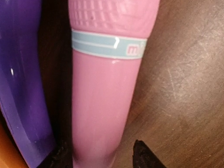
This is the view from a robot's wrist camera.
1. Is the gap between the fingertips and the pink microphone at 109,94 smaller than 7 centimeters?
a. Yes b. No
a.
